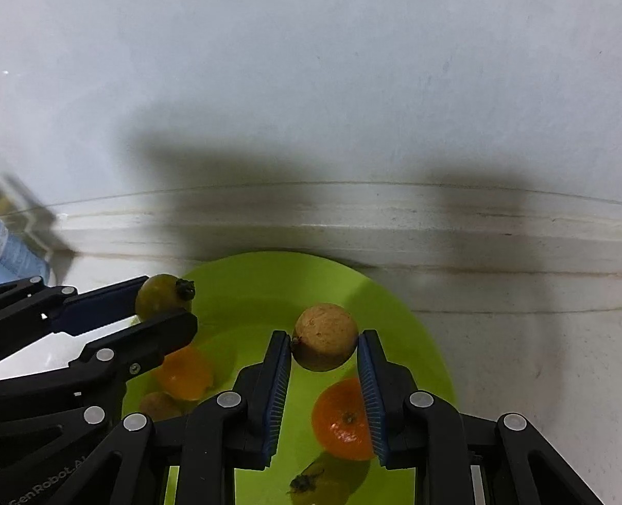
> Report the depth value at the desk at pixel (577, 363).
0.14 m
> Which one is closer up, the point at (329, 300) or the round tan fruit at pixel (324, 336)?
the round tan fruit at pixel (324, 336)
> What distance is there between the round tan fruit at pixel (324, 336) and the point at (411, 353)?
0.07 m
> Less than 0.3 m between the lens and the point at (383, 133)? Yes or no?
yes
> What depth does the camera see the dark stem at pixel (302, 483) at?
0.12 m
> What distance separates the point at (80, 93) from the camera?
0.12 m
